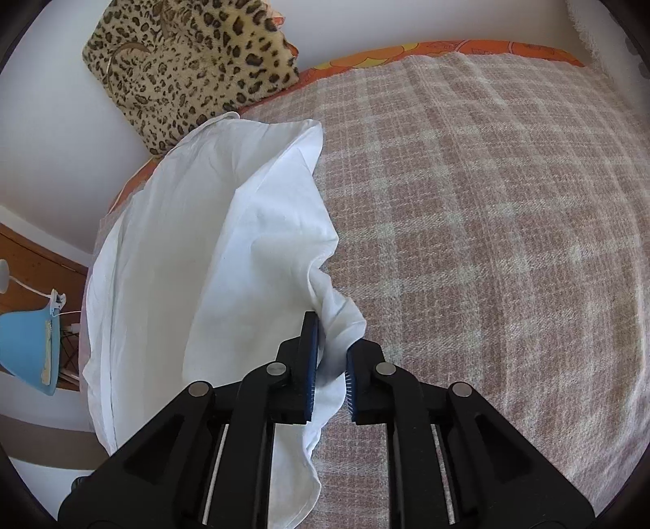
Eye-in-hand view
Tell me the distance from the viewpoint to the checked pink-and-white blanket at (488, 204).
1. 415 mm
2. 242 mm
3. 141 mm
3
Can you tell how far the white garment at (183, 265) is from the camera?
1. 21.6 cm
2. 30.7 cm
1
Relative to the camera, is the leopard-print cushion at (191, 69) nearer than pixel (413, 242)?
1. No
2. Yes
1
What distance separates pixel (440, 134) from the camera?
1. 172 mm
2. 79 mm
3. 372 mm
1
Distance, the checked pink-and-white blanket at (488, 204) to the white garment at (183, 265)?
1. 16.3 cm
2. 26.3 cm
2
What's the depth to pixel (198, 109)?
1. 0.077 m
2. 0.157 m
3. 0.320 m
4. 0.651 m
3
